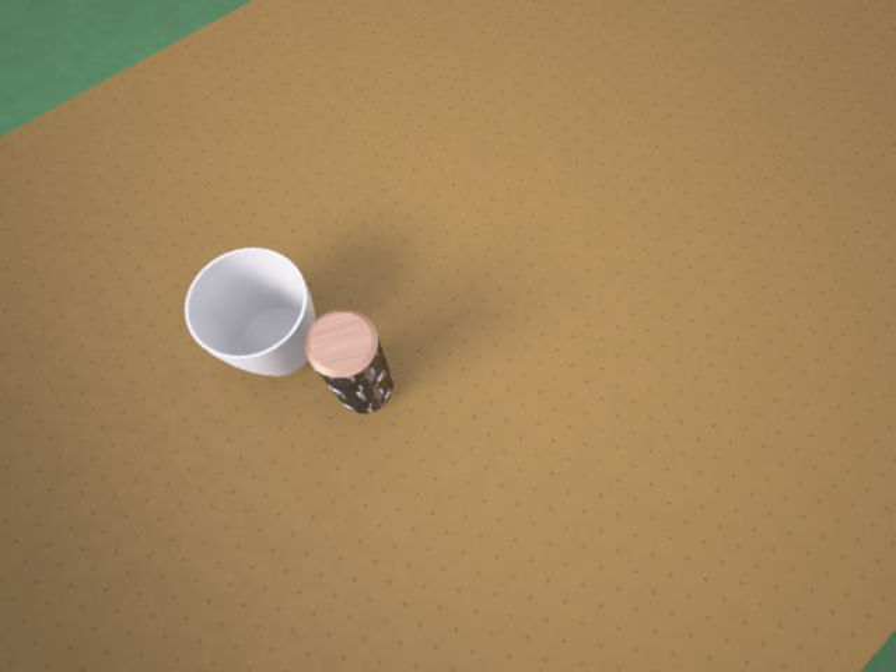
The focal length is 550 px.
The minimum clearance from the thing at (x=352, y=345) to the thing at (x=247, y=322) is 2.2 cm.
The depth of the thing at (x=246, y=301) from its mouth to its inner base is 9.3 cm.
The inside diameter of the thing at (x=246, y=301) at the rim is 9.3 cm.
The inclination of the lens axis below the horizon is 70 deg.
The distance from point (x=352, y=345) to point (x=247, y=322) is 18.9 cm.
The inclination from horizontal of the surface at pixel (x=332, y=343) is 0 deg.
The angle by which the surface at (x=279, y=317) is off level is 0 deg.
